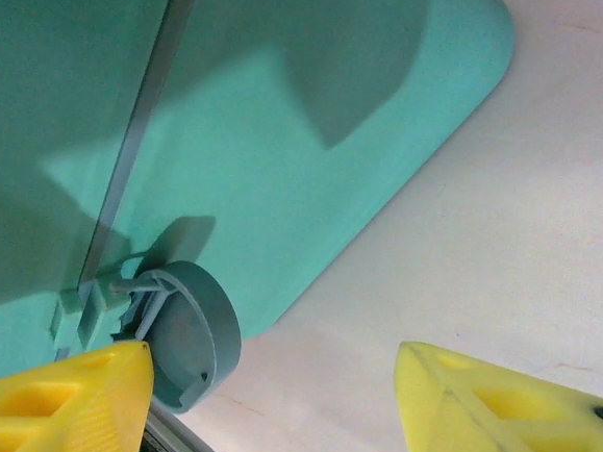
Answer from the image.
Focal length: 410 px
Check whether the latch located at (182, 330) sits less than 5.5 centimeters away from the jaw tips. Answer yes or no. Yes
